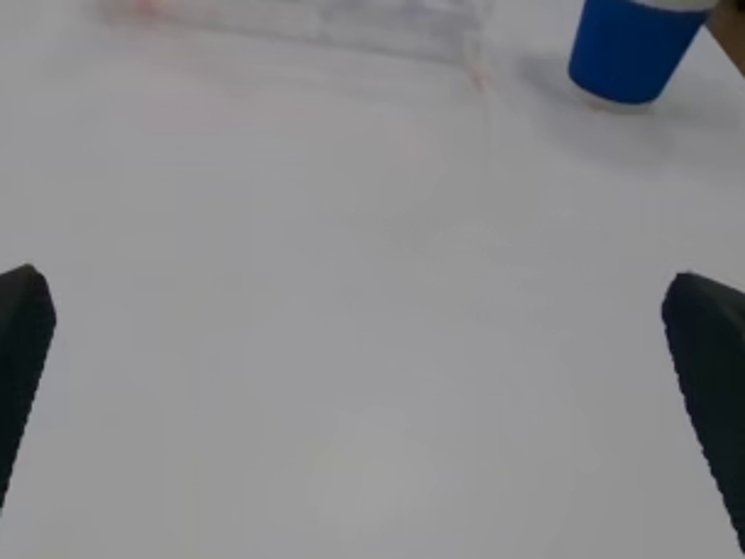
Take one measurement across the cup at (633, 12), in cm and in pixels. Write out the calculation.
Real size ≈ 6.5 cm
Endpoints: (586, 2), (700, 28)
Size in pixels = √((700 - 586)² + (28 - 2)²) = 117 px
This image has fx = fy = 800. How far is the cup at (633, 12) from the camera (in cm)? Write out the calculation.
Distance from the camera = focal length · real size / size in pixels = 800 · 6.5 / 117 = 44.4 cm
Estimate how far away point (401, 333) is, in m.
0.327
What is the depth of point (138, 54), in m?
0.470
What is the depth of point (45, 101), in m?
0.422
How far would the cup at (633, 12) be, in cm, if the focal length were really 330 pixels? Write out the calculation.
Distance from the camera = focal length · real size / size in pixels = 330 · 6.5 / 117 = 18.3 cm
